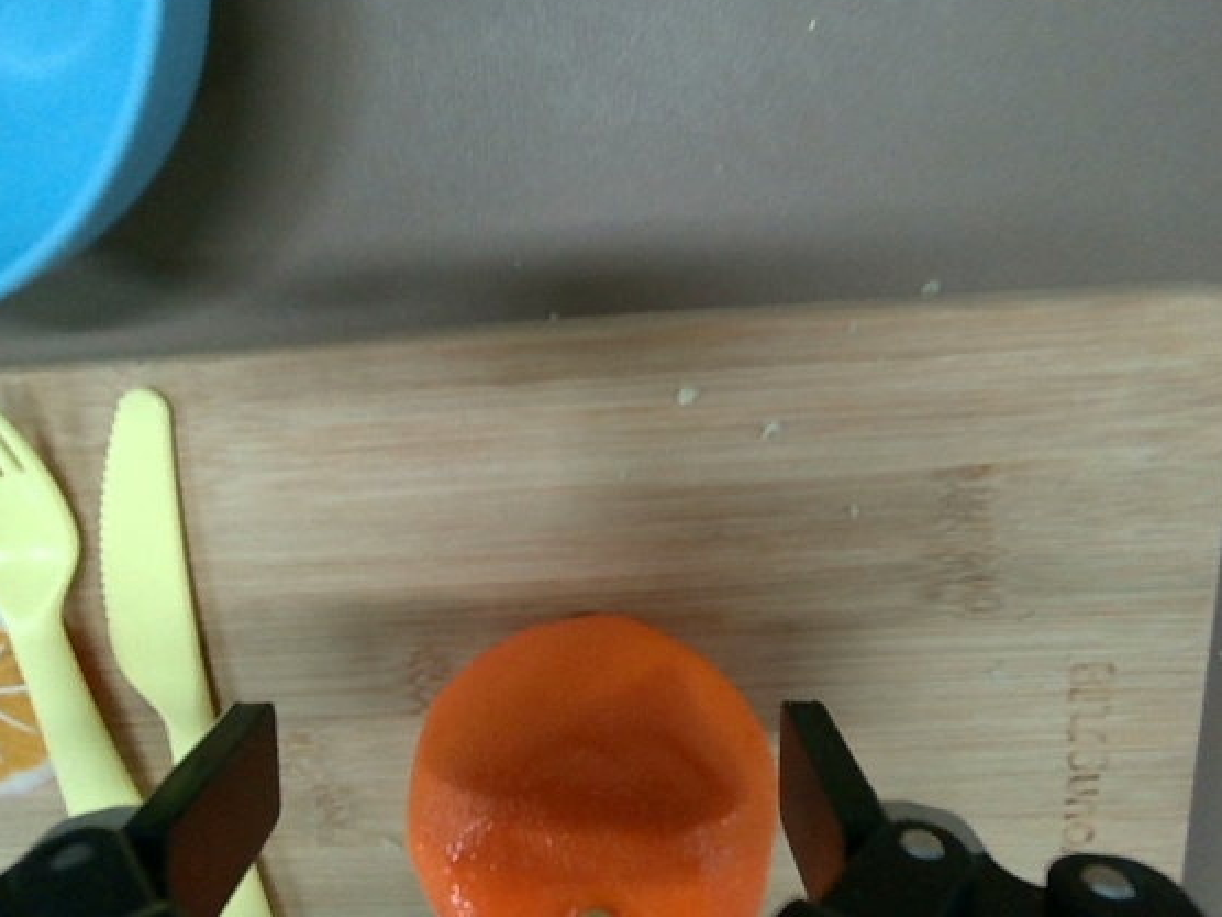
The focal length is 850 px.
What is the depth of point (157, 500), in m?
0.191
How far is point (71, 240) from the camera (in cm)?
14.1
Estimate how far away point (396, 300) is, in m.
0.191
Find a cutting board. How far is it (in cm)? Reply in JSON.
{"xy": [932, 520], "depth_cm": 18.6}
